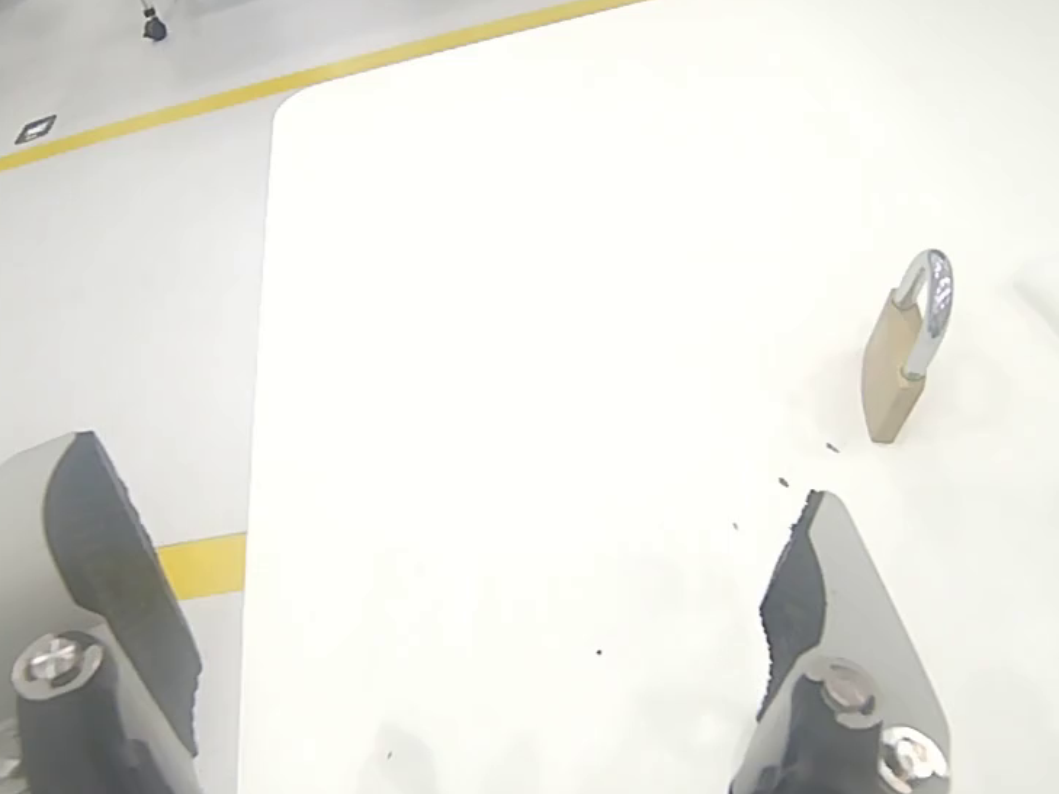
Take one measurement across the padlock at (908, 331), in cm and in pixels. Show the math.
Real size ≈ 6.7 cm
Opposite edges: (868, 433), (941, 251)
Size in pixels = √((941 − 868)² + (433 − 251)²) = 196 px
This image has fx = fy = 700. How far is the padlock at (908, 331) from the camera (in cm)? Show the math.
Distance from the camera = focal length × real size ÷ size in pixels = 700 × 6.7 ÷ 196 = 23.9 cm
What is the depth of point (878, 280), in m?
0.289
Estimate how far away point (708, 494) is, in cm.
25.2
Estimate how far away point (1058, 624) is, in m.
0.206
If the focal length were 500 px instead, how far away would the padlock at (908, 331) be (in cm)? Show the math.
Distance from the camera = focal length × real size ÷ size in pixels = 500 × 6.7 ÷ 196 = 17.1 cm
